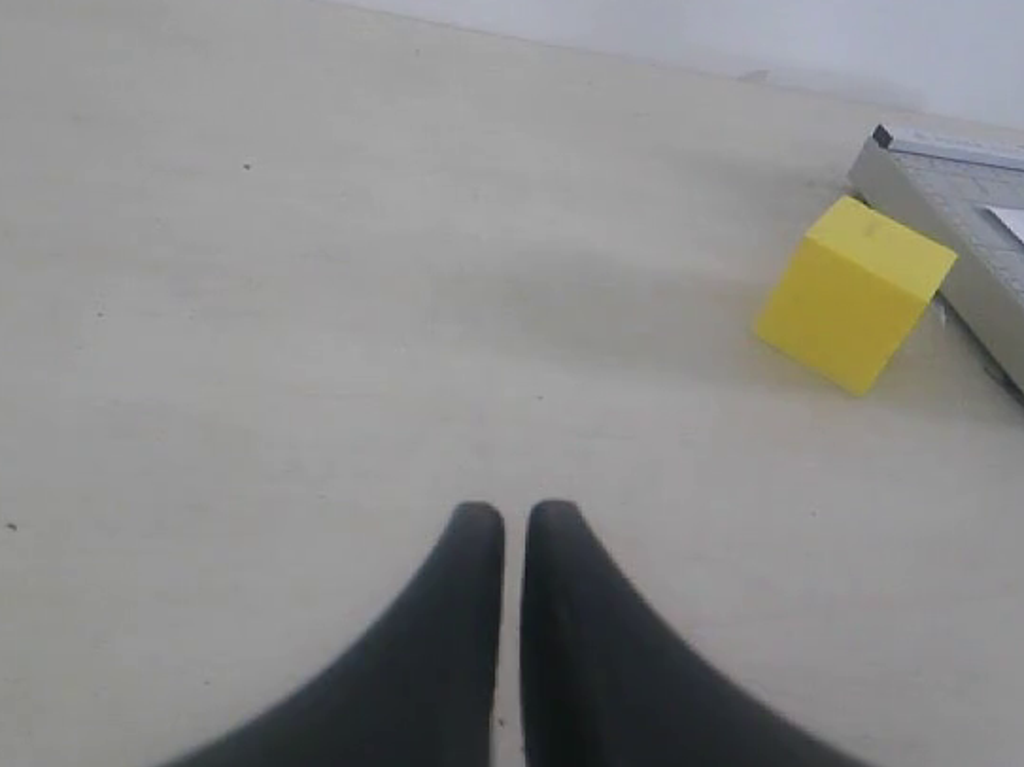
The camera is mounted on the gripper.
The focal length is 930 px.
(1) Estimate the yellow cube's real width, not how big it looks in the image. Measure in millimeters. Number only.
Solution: 61
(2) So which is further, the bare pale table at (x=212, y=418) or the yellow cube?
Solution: yellow cube
